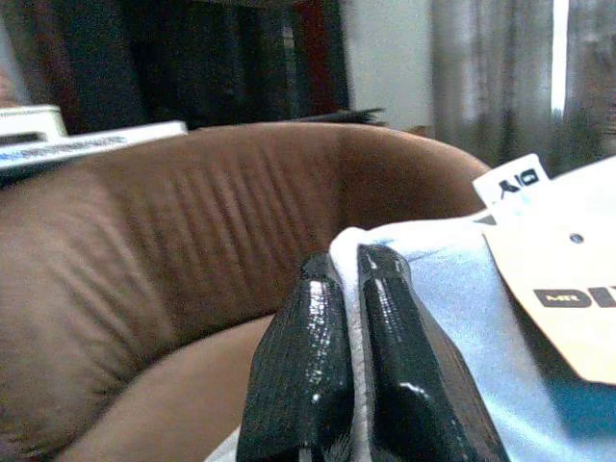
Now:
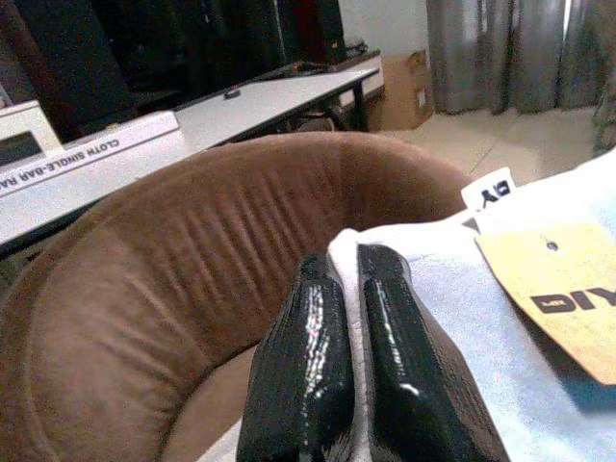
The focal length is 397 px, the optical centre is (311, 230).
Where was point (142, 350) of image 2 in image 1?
[99, 296]
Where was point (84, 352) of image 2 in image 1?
[31, 273]
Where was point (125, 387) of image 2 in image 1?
[69, 326]
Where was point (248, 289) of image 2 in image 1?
[229, 259]
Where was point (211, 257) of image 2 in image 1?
[193, 218]
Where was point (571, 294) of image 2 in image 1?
moved
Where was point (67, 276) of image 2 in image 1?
[35, 201]
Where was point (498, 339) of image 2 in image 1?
moved
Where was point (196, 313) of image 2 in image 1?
[168, 274]
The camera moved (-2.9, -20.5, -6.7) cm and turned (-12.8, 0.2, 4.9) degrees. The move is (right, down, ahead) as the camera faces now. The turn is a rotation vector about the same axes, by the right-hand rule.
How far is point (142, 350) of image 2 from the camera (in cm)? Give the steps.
Same point in image 1: (99, 296)
Lens distortion: small
Corrected for the turn = (99, 296) rotated by (12.8, -0.2, -4.9) degrees = (103, 224)
Parallax in y = 224 - 350 = -126 px
Pixels from centre = 224 - 230 = -6 px
Depth = (focal length × move down - pixels from centre × move ahead) / parallax = (397 × (-20.5) - (-6) × (-6.7)) / (-126) = (-8138.5 - 40.2) / (-126) = -8178.7 / (-126) = 64.9 cm
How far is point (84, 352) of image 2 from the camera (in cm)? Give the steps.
Same point in image 1: (31, 273)
Lens distortion: small
Corrected for the turn = (31, 273) rotated by (12.8, -0.2, -4.9) degrees = (31, 208)
Parallax in y = 208 - 352 = -144 px
Pixels from centre = 208 - 230 = -22 px
Depth = (focal length × move down - pixels from centre × move ahead) / parallax = (397 × (-20.5) - (-22) × (-6.7)) / (-144) = (-8138.5 - 147.4) / (-144) = -8285.9 / (-144) = 57.5 cm
